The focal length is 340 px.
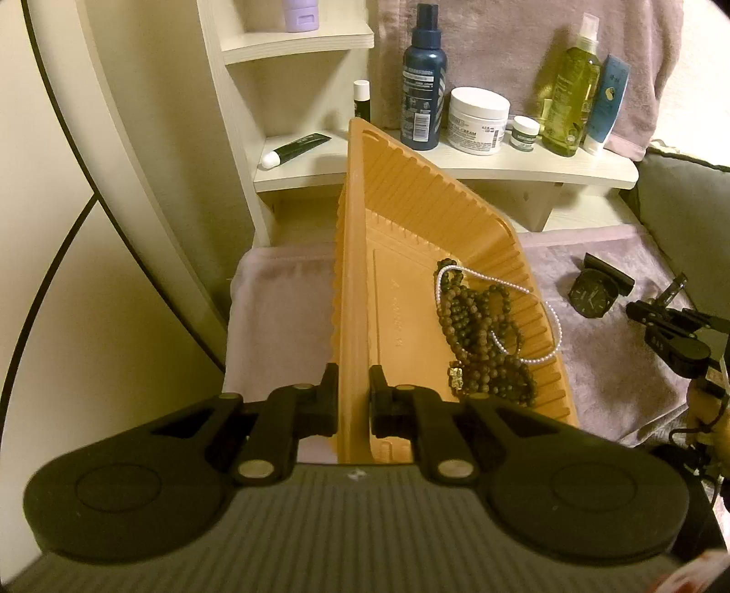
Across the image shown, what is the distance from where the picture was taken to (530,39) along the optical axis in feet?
0.85

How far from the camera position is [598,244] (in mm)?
377

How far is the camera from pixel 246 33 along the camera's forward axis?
0.816 feet

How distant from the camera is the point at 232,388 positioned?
28.7 centimetres

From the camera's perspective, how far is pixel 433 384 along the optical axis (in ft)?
0.76

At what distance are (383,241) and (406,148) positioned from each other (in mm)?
83

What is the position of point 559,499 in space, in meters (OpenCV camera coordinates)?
(0.037, 0.038, 0.045)

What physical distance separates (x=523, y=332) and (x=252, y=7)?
40.4cm

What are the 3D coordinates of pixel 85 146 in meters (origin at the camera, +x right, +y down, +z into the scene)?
(-0.313, -0.167, 0.275)

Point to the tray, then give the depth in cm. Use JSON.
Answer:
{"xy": [410, 238], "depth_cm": 32.5}

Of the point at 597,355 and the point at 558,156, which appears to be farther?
the point at 558,156

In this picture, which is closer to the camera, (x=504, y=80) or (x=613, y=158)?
(x=504, y=80)

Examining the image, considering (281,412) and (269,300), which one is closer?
(281,412)

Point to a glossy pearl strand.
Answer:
[560,332]

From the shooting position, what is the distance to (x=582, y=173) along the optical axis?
1.034 feet

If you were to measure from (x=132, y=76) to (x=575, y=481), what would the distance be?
461 mm

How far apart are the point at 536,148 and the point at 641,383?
295mm

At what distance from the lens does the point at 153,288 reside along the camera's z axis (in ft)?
1.53

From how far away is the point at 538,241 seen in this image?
379 millimetres
